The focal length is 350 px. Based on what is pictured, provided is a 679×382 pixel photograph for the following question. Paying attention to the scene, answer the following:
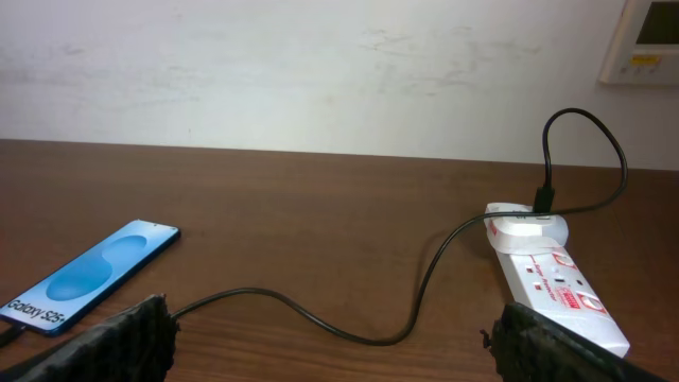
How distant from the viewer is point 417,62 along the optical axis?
548 mm

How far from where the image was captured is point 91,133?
26.91 inches

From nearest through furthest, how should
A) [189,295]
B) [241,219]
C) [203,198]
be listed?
[189,295] → [241,219] → [203,198]

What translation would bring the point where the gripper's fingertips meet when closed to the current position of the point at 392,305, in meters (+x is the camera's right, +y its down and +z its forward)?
(0.052, 0.072, 0.225)

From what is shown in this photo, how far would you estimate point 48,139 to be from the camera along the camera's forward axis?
703mm

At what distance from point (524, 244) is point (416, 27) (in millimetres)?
362

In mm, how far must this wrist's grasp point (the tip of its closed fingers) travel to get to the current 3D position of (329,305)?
236

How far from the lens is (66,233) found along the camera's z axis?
416 millimetres

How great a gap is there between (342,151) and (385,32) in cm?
21.2

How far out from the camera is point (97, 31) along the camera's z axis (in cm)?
58.6

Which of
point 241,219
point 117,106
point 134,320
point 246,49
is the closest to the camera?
point 134,320

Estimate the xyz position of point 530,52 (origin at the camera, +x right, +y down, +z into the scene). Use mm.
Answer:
(297, -210, 520)

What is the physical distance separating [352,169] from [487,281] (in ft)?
0.961

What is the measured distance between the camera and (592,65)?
0.517m

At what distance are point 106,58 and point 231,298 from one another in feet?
1.763

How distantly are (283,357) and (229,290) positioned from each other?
0.096m

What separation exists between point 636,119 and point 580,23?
0.187m

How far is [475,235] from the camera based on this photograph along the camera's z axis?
0.416 m

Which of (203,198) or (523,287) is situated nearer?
(523,287)

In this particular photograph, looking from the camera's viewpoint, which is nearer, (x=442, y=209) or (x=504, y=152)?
(x=442, y=209)

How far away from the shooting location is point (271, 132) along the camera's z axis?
636 mm

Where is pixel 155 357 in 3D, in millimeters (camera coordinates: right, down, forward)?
(-46, 42, 86)

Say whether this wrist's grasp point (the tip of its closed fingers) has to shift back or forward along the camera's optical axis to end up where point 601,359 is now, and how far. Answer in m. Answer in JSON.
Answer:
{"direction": "back", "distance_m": 0.033}

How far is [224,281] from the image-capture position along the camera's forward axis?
346 millimetres

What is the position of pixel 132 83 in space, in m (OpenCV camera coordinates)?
(-0.373, -0.195, 0.623)

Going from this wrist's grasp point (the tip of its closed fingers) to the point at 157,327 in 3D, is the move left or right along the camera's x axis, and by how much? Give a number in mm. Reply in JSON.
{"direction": "left", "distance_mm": 45}

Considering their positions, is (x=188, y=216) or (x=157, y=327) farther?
(x=188, y=216)
